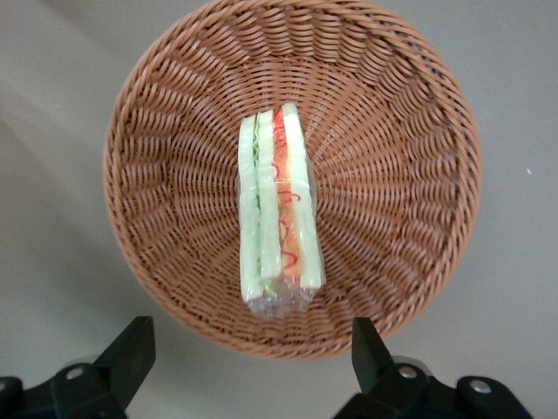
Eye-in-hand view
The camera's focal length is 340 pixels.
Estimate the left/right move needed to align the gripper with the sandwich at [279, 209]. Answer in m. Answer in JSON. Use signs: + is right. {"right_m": 0.01}
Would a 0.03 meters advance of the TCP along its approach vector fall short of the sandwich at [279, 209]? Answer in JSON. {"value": true}
